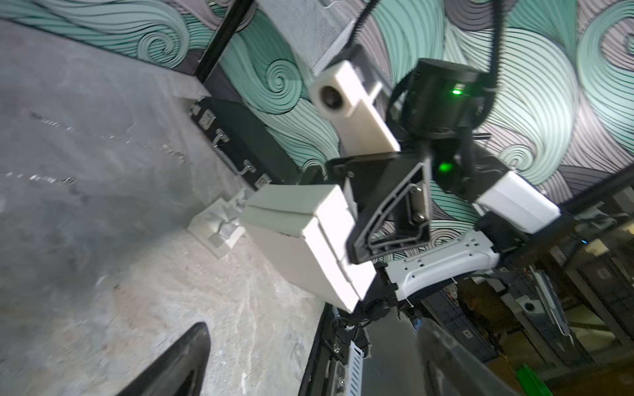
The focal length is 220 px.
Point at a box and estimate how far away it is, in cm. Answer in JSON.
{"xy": [298, 220], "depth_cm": 13.1}
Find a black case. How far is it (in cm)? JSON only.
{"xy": [247, 147], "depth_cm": 53.6}
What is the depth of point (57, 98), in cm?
32.9
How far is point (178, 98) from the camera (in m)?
0.559
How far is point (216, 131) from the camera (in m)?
0.535
